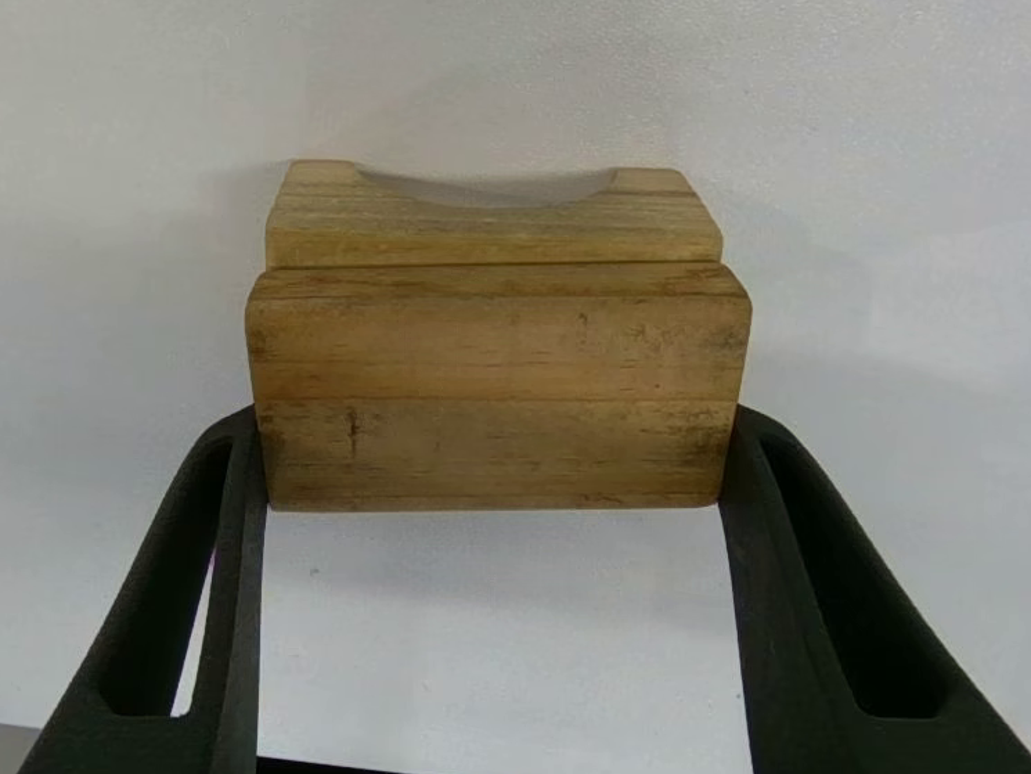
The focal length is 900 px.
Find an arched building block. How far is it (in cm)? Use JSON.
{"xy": [494, 220], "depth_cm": 12.7}
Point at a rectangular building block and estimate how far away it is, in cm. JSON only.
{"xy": [496, 388], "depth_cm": 12.4}
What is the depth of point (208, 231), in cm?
13.7
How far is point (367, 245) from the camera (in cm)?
12.4
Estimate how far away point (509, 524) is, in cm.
17.0
